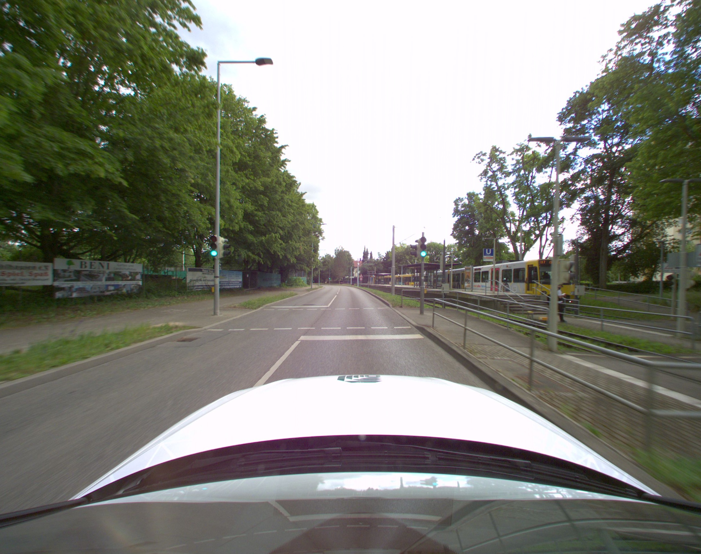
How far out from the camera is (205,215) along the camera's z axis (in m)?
10.8

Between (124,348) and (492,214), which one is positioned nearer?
(124,348)

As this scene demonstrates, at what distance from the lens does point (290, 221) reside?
23736 mm

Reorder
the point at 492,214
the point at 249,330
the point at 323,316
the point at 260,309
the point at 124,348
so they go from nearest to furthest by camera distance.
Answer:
the point at 124,348, the point at 249,330, the point at 323,316, the point at 260,309, the point at 492,214

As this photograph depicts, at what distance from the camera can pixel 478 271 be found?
27.4 meters

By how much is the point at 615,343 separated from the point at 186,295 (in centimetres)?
2107

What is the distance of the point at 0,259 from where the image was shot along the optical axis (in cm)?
824

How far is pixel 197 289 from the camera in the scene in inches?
739

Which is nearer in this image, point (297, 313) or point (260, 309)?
point (297, 313)

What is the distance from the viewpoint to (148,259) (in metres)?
24.6

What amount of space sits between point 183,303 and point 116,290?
2.77 m

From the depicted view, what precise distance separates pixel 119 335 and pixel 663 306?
26.4 m

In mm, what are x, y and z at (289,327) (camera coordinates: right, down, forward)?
(-2139, 1674, 8490)

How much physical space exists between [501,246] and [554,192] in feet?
121

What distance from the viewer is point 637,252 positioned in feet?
92.7

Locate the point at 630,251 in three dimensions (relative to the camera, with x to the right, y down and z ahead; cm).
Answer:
(3041, -262, 2901)

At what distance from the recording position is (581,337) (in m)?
8.88

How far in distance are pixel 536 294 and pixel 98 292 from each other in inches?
977

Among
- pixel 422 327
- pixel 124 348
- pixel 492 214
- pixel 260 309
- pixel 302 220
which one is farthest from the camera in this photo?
pixel 492 214

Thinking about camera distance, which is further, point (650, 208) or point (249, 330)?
point (650, 208)

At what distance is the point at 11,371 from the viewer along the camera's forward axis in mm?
4016

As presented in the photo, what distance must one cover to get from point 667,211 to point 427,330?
17.8 metres

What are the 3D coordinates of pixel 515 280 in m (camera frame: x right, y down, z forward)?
(12.74, 0.36, 20.91)
